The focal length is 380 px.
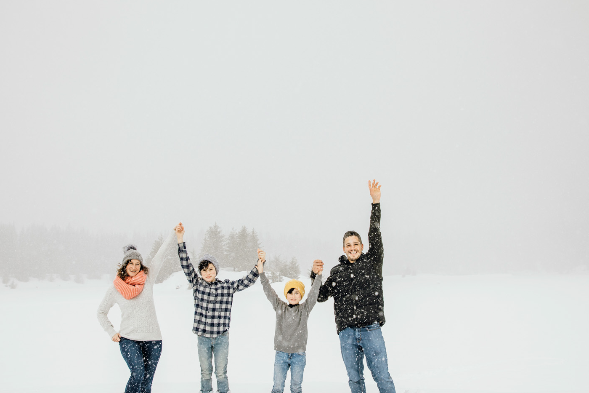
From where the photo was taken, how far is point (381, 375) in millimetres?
4750

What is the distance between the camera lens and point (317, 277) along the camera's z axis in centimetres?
529

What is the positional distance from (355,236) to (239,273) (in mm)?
26414

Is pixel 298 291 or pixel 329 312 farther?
pixel 329 312

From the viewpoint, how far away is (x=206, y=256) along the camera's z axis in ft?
18.2

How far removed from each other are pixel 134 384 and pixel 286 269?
97.1 feet

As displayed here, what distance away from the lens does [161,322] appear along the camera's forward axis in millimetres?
16453

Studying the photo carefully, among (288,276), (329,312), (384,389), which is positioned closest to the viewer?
(384,389)

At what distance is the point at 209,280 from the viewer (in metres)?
5.45

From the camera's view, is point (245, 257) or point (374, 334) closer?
point (374, 334)

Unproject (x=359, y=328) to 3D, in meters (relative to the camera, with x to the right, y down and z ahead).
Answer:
(0.86, 1.75, 4.90)

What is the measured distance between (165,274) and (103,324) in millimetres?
36188

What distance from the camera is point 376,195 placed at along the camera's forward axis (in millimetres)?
5227

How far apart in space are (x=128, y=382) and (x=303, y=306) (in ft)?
8.32

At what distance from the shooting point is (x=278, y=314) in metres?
5.42

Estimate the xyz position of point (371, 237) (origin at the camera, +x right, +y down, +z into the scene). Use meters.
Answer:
(1.07, 0.57, 5.24)

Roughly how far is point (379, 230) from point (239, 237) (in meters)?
32.3

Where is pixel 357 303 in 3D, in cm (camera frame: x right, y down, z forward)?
(84, 143, 494)

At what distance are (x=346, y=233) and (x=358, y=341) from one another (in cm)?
146

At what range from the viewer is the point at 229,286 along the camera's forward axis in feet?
17.8

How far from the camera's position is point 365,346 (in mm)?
4824

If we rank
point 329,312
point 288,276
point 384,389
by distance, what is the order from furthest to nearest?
point 288,276 → point 329,312 → point 384,389
